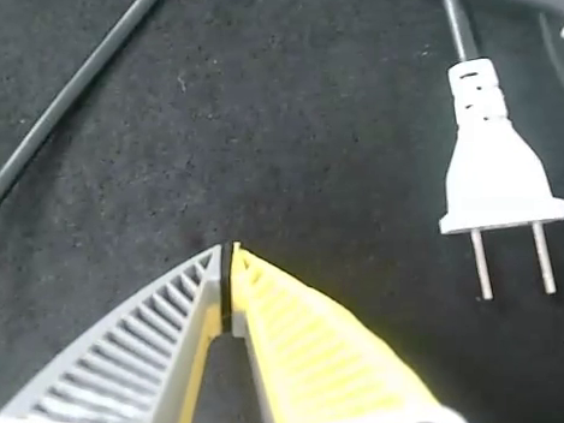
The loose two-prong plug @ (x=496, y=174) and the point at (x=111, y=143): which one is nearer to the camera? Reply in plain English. The loose two-prong plug @ (x=496, y=174) is in front.
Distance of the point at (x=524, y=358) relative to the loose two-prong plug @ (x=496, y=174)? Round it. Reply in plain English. About 4 centimetres.
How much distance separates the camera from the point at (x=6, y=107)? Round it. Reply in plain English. Approximately 14 centimetres.
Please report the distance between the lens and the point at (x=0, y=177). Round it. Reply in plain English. Maybe 14 centimetres.
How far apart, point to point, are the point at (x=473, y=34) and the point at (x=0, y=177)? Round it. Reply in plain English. It comes to 13 centimetres.
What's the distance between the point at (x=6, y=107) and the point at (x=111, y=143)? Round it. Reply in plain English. approx 3 centimetres
